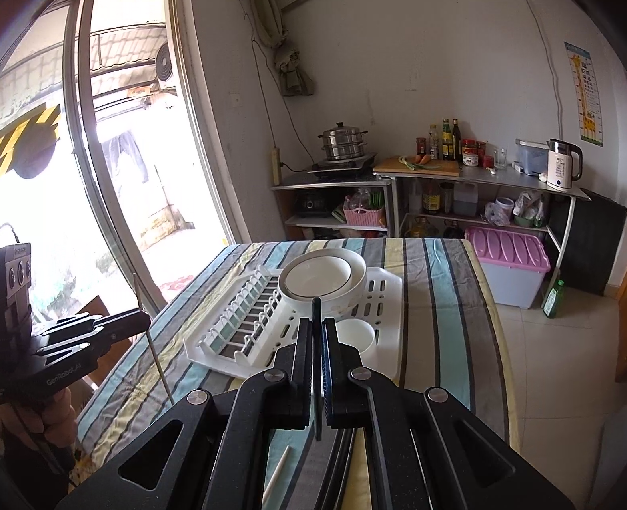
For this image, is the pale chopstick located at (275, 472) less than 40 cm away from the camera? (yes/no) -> yes
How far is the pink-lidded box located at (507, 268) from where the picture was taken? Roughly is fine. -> 97 cm
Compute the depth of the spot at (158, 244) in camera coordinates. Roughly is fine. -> 327 cm
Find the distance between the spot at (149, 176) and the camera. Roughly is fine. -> 221 cm
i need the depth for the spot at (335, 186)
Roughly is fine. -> 129 cm
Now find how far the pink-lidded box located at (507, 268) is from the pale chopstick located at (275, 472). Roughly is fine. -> 130 cm
